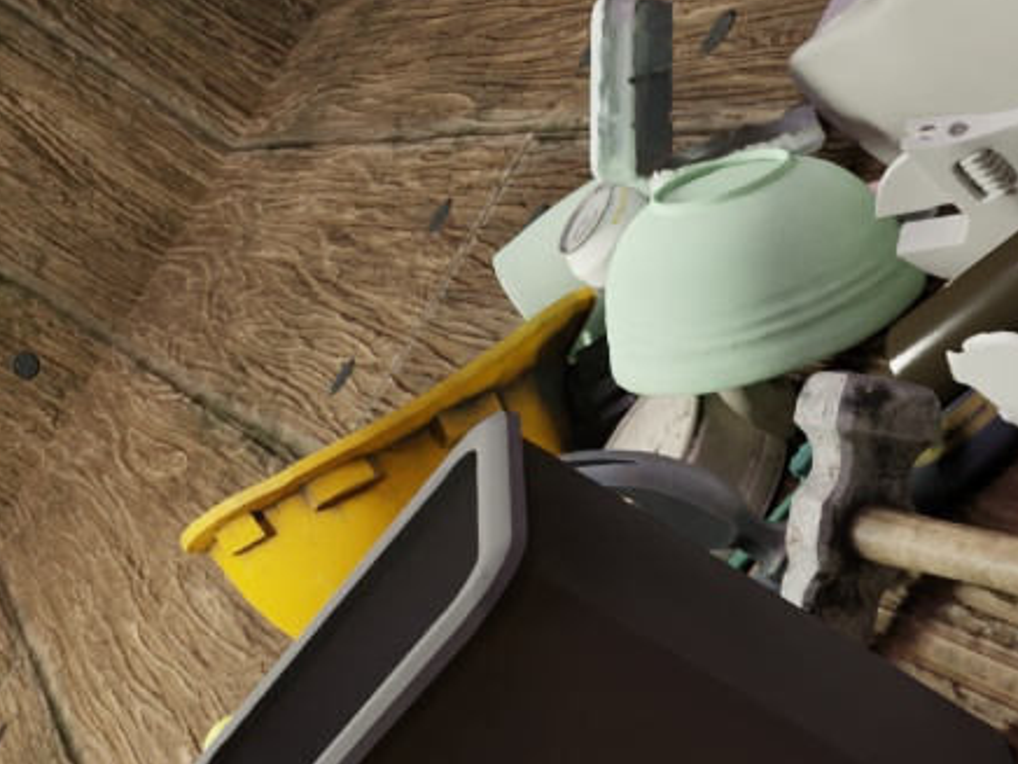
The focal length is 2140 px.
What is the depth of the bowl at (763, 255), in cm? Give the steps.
Edges: (606, 275), (924, 275)
Real size ≈ 14.4 cm
Size in pixels = 924 − 606 = 318 px
Depth = focal length × real size / size in pixels = 2140 × 14.4 / 318 = 96.9 cm
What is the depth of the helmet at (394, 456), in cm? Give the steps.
Edges: (216, 567), (597, 302)
Real size ≈ 24.5 cm
Size in pixels = √((597 − 216)² + (567 − 302)²) = 464 px
Depth = focal length × real size / size in pixels = 2140 × 24.5 / 464 = 113.0 cm
